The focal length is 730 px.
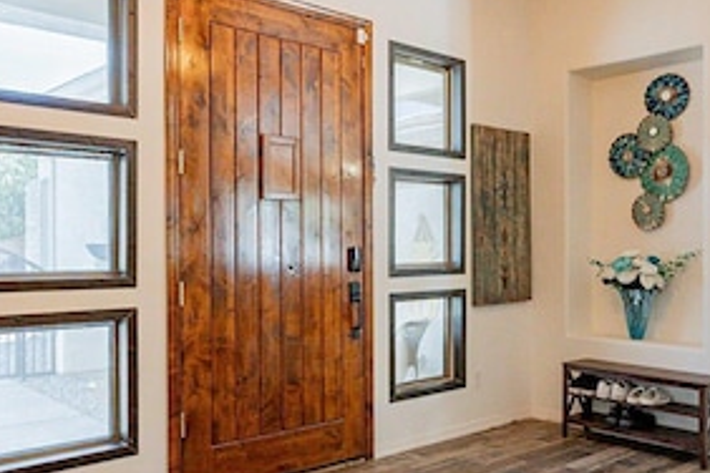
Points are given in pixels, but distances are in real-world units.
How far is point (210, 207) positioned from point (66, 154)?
2.17 ft

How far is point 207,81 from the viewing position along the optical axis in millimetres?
3762

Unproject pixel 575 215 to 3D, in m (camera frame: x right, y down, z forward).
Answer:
(1.61, -0.15, 5.11)

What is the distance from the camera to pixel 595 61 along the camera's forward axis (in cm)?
489

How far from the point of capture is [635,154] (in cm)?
490

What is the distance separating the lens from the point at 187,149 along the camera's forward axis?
12.1ft

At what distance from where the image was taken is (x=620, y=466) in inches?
156

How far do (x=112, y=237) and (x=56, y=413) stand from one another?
80 cm

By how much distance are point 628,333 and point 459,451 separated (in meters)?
1.47

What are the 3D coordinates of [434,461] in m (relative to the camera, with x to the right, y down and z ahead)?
(0.49, 1.33, 4.23)

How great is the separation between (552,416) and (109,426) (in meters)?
3.03

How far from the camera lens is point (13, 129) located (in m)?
3.22

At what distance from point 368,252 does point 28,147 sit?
1.84 metres

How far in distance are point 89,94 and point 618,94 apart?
346 centimetres

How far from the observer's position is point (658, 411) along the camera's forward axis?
4477 mm

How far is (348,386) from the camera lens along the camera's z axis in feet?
14.0

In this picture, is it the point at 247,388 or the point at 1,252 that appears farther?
the point at 247,388

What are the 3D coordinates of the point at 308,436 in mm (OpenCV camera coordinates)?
(-228, 1110, 4080)

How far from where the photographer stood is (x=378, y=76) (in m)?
4.46

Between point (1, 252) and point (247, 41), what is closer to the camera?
point (1, 252)
